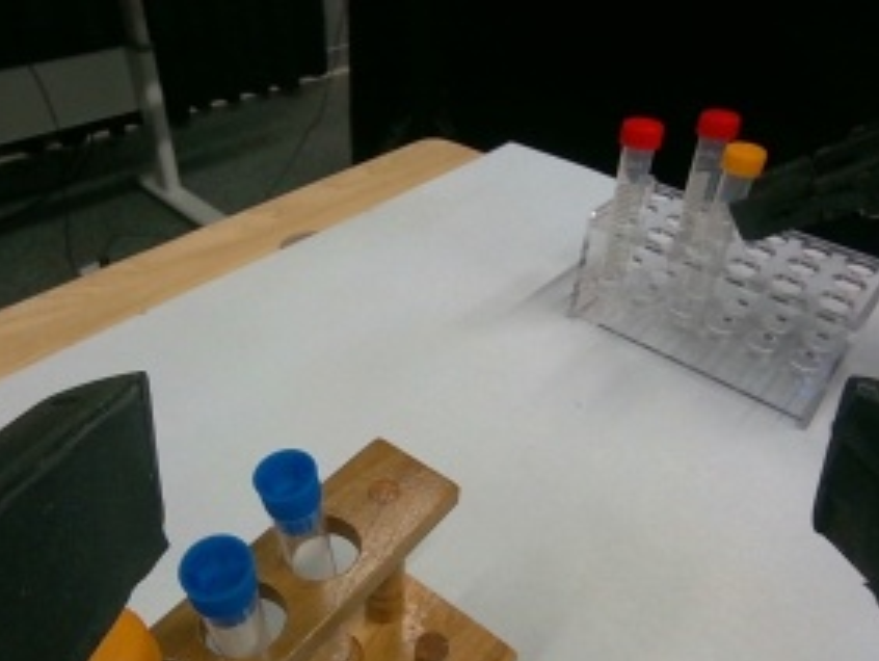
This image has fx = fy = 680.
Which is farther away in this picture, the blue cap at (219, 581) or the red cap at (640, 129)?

The red cap, I'd say.

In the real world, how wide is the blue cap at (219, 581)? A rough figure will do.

Probably around 16 mm.

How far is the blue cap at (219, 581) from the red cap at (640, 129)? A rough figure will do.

318 mm

